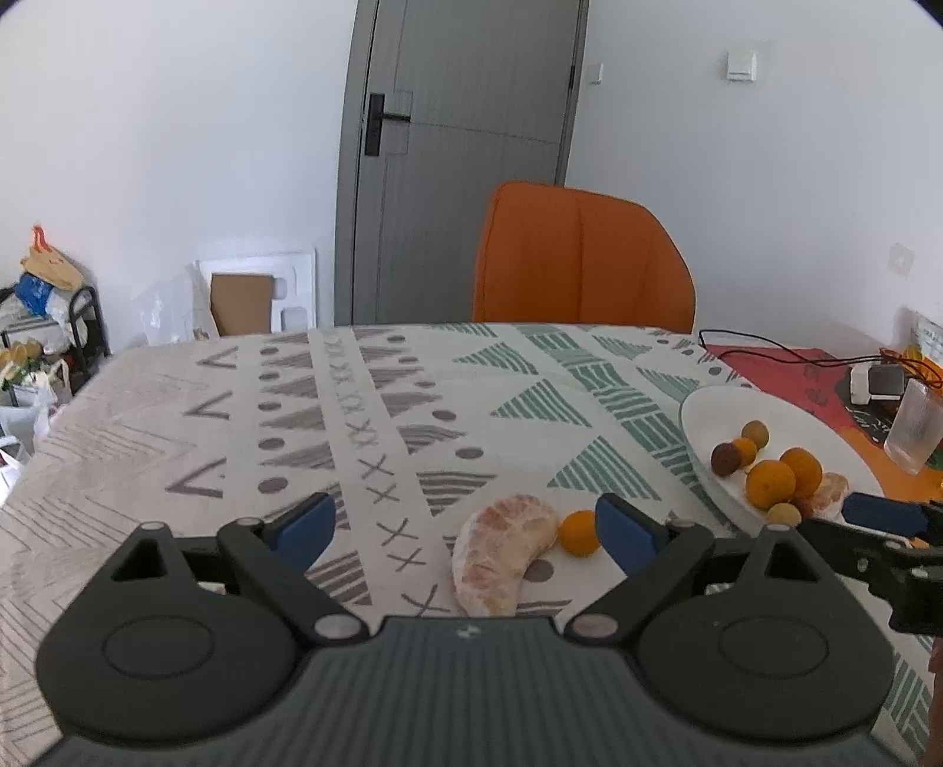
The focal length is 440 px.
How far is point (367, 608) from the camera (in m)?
0.183
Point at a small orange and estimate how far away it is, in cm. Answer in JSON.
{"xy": [579, 533], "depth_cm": 21.9}
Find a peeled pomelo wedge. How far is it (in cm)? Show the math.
Position in the image: (501, 552)
Endpoints: (460, 532), (527, 569)
Apparent span = √((527 − 460)² + (569 − 532)²) = 77 px
Real span ≈ 3.8 cm
Distance from the camera = focal length × real span / apparent span = 440 × 3.8 / 77 = 21.7 cm
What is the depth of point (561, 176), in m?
1.607
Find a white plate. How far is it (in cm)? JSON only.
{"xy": [708, 413], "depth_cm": 32.4}
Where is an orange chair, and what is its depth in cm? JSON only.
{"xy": [581, 266], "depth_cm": 78.4}
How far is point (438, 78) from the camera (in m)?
1.270
